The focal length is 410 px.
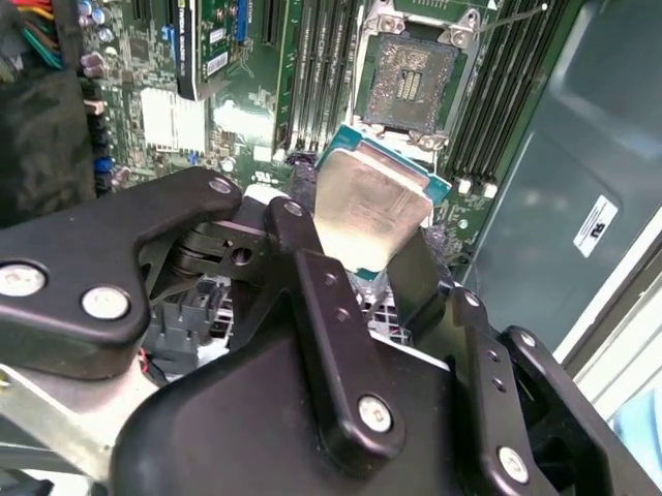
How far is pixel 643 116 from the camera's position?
0.624 ft

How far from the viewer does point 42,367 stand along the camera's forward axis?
0.06 meters

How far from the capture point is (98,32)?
266 mm

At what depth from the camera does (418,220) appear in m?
0.15

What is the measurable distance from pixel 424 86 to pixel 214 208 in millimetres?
225

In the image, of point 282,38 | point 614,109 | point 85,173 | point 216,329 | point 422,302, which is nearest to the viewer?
point 422,302

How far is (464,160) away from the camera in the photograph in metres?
0.30

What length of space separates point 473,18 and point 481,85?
0.137ft

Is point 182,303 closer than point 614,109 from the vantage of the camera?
No

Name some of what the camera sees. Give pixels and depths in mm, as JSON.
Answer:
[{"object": "cpu", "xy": [372, 207], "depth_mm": 143}]

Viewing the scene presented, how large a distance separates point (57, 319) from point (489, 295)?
30.5 cm

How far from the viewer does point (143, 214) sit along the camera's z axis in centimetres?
8.1

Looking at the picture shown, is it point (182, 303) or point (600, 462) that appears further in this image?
point (182, 303)

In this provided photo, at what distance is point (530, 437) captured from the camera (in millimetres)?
97

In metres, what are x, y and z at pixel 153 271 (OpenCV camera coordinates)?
(-0.037, 0.005, 0.087)

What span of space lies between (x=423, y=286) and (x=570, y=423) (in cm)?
5.5

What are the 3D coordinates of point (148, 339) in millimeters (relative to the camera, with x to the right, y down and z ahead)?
(-140, 72, 316)

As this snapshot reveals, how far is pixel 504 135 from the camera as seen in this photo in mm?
292
